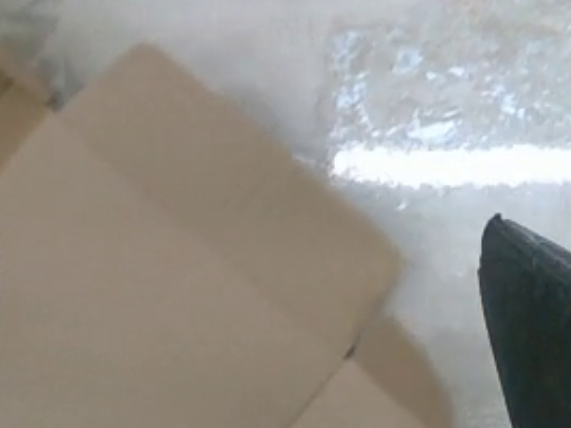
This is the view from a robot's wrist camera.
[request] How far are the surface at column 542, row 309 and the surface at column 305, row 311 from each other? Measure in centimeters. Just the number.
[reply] 24.5
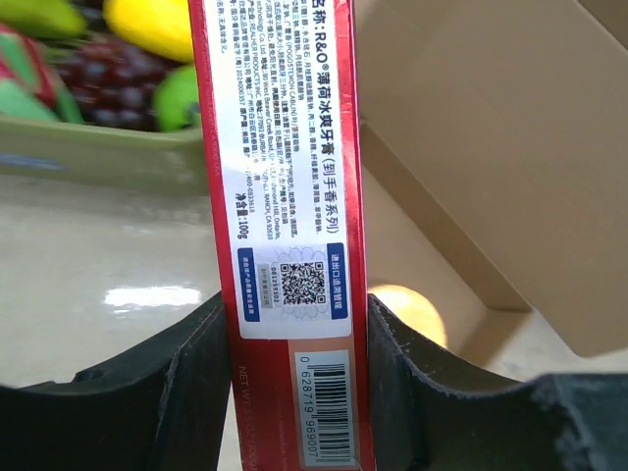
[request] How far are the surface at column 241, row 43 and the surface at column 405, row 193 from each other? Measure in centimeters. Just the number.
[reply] 34.2
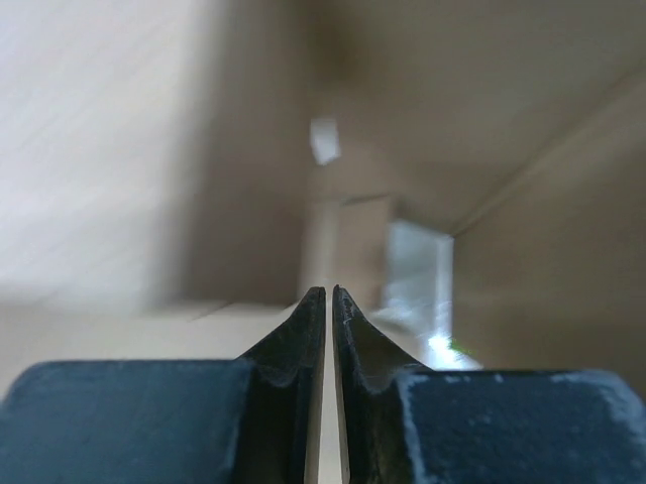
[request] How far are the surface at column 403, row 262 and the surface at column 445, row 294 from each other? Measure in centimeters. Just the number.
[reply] 3.0
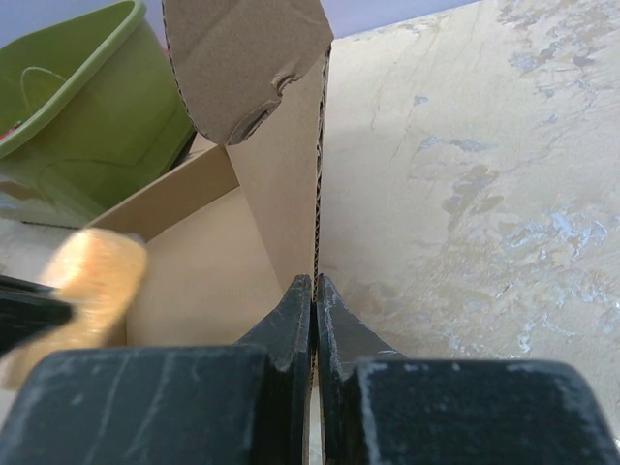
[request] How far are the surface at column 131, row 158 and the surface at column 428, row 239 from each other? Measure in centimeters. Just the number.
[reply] 34.9
